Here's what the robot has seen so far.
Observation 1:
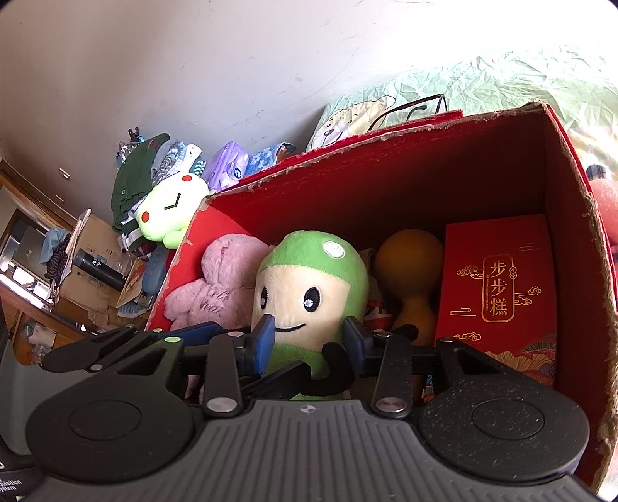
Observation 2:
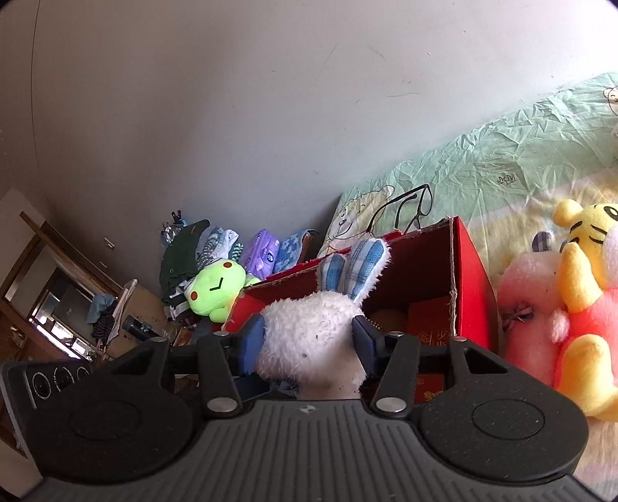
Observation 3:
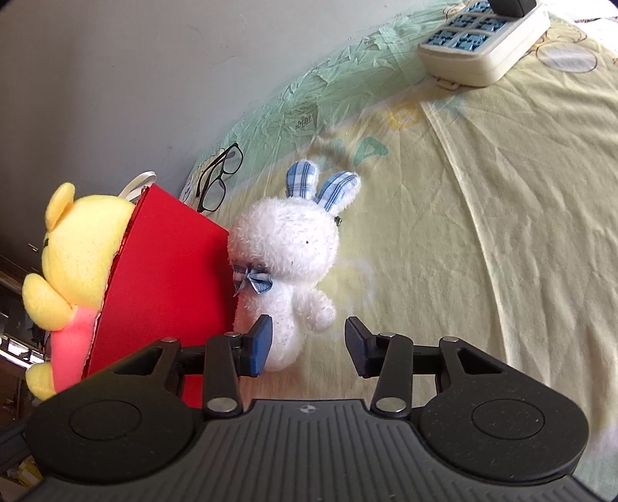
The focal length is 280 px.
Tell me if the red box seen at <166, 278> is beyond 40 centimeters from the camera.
no
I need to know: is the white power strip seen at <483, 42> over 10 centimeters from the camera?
yes
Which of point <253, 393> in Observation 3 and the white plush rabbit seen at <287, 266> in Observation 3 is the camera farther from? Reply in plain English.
Point <253, 393> in Observation 3 is further.
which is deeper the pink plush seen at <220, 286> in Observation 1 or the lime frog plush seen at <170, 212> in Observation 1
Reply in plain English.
The lime frog plush.
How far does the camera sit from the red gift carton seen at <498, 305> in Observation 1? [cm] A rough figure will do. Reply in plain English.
Maybe 15 centimeters.
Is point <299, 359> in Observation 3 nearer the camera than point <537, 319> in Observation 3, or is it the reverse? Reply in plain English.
I'd say point <537, 319> in Observation 3.
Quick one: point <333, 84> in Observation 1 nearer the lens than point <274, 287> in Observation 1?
no
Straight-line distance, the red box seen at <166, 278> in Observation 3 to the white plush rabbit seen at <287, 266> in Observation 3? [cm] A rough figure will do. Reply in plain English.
approx 10 centimeters
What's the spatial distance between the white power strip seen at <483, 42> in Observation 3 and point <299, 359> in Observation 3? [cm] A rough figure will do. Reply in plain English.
It's about 31 centimeters.
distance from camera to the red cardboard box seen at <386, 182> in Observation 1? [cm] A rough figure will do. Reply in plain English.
About 19 centimeters from the camera.
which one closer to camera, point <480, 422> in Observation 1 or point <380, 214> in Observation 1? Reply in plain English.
The closer one is point <480, 422> in Observation 1.
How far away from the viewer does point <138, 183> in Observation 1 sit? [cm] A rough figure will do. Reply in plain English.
I'd estimate 57 centimeters.
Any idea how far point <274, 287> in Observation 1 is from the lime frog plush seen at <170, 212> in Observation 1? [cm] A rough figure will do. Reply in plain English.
That's roughly 37 centimeters.
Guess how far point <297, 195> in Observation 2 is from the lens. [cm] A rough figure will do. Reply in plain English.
Maybe 77 centimeters.
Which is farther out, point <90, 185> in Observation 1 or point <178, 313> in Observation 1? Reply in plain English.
Farther: point <90, 185> in Observation 1
